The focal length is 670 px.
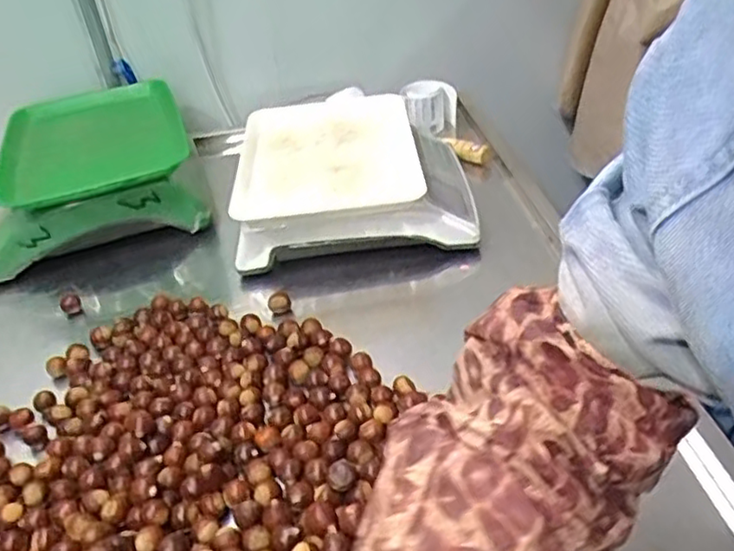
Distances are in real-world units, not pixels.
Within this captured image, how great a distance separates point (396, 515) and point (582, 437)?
0.331ft

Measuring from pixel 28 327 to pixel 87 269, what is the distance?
3.92 inches

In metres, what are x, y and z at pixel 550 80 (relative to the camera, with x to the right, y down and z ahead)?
(0.313, -0.333, 1.143)

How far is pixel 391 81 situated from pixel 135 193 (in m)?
0.524

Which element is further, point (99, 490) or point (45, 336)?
point (45, 336)

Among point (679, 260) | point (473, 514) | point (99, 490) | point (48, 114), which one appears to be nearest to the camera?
point (679, 260)

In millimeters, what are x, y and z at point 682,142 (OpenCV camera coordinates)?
(123, -52, 262)

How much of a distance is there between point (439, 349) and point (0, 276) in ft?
1.913

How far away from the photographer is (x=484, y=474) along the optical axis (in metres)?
0.332

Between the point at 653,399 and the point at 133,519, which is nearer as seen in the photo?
the point at 653,399

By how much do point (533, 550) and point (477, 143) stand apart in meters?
0.676

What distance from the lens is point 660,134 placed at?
268 millimetres

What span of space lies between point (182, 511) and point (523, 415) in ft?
0.969

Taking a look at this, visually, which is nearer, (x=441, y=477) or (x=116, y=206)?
(x=441, y=477)

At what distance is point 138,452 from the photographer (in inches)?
21.79

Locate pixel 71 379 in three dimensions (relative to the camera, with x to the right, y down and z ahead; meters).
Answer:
(-0.284, 0.100, 0.643)

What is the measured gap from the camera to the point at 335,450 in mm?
544

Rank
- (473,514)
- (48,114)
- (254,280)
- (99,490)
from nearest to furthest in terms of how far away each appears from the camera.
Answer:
(473,514), (99,490), (254,280), (48,114)

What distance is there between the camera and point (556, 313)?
0.368 meters

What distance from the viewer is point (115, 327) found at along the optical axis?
0.697 metres

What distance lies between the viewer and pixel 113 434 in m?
0.579

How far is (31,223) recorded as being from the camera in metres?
0.773

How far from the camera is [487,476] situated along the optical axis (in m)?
0.332
